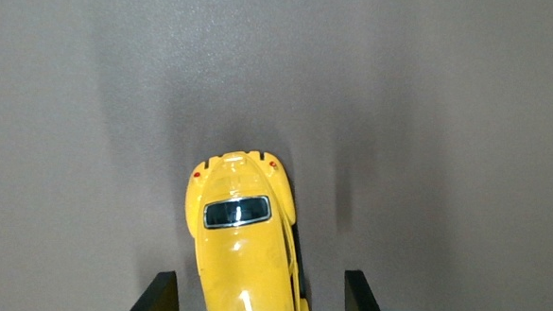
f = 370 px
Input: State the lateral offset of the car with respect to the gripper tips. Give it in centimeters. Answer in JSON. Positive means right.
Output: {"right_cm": -0.8}
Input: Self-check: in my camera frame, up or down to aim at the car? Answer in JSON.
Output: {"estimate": "up"}
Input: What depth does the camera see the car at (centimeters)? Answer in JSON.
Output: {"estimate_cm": 14.9}
